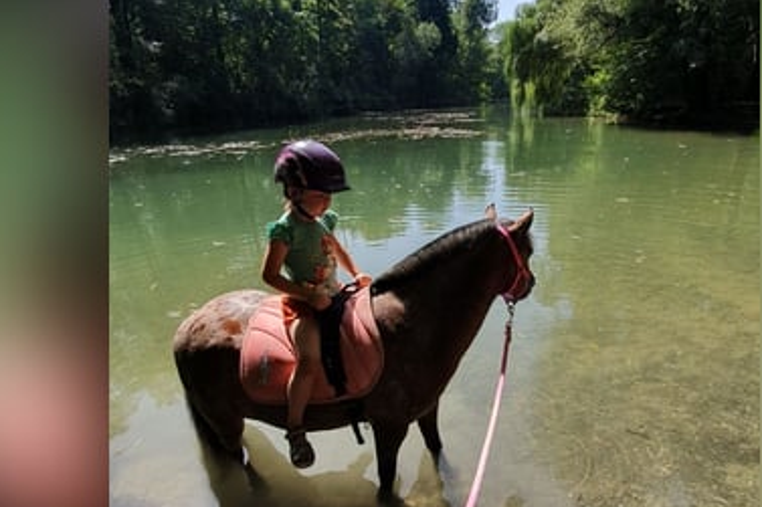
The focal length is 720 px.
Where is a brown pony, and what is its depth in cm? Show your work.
Location: (407, 338)
Endpoints: (193, 415), (532, 277)
Size in the image = sqrt((532 - 193)^2 + (415 - 277)^2) = 366 px
Actual size: about 127.9 cm
Distance from the camera = focal length * actual size / size in the image = 720 * 127.9 / 366 = 251.6 cm
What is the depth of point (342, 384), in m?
2.371
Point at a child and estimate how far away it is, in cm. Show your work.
Location: (308, 269)
Endpoints: (300, 467), (312, 140)
Size in the image = sqrt((312 - 300)^2 + (467 - 140)^2) = 327 px
Actual size: about 104.7 cm
Distance from the camera = focal length * actual size / size in the image = 720 * 104.7 / 327 = 230.5 cm
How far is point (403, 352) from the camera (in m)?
2.475
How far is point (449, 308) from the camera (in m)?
2.495
